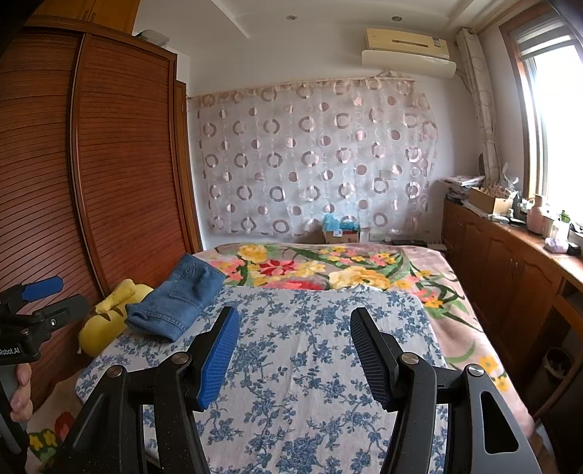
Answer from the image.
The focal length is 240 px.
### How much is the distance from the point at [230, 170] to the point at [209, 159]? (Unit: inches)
10.5 inches

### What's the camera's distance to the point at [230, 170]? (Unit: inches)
86.4 inches

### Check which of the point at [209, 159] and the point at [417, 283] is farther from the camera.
The point at [209, 159]

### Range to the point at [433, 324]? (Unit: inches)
27.4 inches

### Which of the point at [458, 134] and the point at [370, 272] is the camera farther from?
The point at [458, 134]

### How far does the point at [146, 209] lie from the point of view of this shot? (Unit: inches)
42.4 inches

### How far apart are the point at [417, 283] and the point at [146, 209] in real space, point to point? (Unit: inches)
55.3 inches

